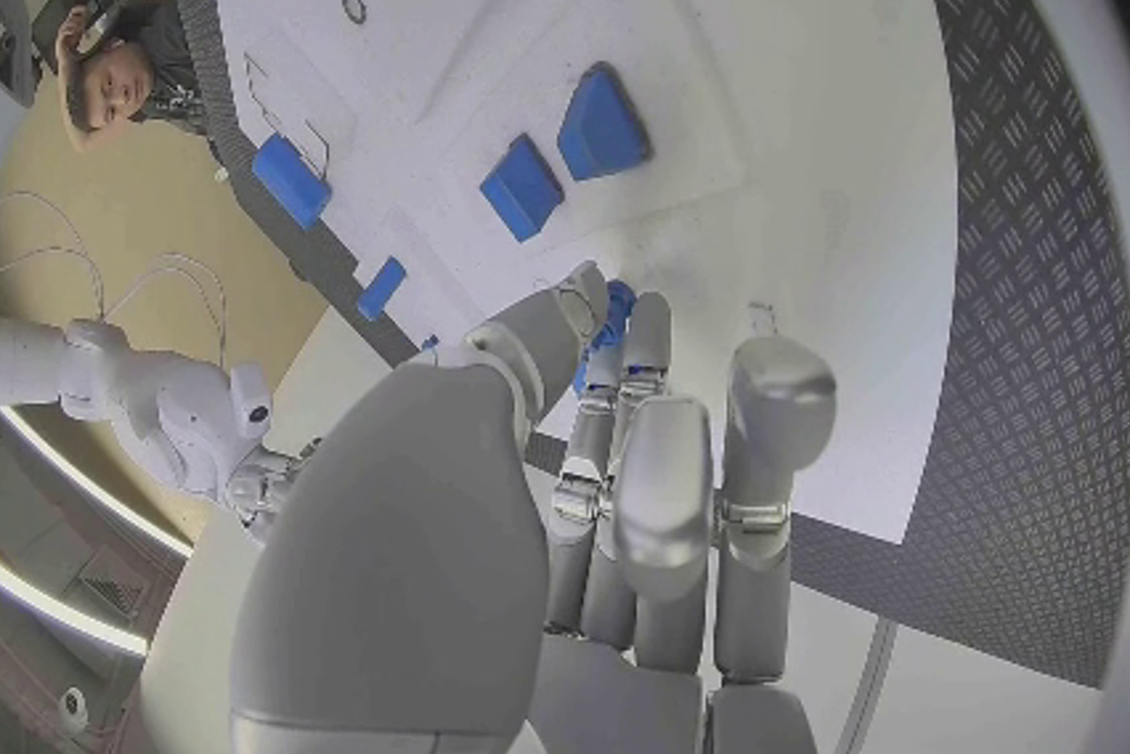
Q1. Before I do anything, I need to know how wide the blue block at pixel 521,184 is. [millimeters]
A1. 21

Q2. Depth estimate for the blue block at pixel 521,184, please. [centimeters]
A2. 10.4

